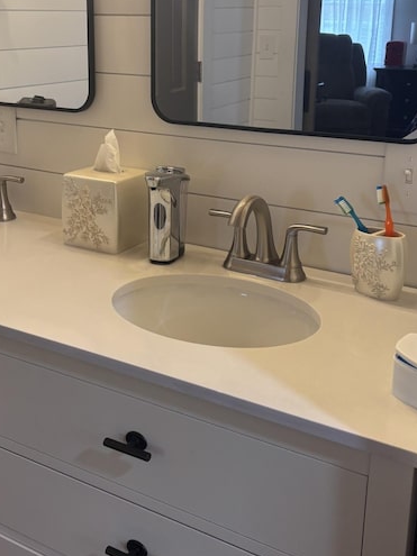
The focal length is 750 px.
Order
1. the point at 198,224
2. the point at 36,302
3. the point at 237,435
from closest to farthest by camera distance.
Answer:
1. the point at 237,435
2. the point at 36,302
3. the point at 198,224

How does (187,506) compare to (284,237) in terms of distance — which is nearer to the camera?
(187,506)

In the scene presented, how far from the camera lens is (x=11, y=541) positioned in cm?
135

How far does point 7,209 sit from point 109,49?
456 millimetres

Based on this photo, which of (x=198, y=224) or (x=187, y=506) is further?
(x=198, y=224)

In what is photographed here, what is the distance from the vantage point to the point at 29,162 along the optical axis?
177 cm

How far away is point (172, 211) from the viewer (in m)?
1.45

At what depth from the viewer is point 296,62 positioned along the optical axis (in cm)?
137

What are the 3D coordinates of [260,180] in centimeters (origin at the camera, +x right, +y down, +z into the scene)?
(10, -20, 148)

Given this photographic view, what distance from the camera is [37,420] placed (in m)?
1.23

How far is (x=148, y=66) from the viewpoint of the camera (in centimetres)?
154

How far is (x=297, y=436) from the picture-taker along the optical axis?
0.99 meters

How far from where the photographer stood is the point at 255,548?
1071 mm

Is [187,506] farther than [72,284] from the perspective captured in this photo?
No

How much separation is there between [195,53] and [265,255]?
1.42ft

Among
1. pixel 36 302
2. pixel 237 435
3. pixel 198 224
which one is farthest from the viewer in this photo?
pixel 198 224

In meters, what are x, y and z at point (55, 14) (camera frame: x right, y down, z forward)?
(-0.34, -0.59, 1.62)

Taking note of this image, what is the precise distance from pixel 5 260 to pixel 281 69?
0.66m

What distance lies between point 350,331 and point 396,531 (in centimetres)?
35

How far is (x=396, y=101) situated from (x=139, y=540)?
0.84 metres

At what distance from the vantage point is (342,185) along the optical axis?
1402 millimetres

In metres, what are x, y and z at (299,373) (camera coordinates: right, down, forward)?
(0.13, 0.13, 1.08)

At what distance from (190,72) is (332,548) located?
0.93 meters
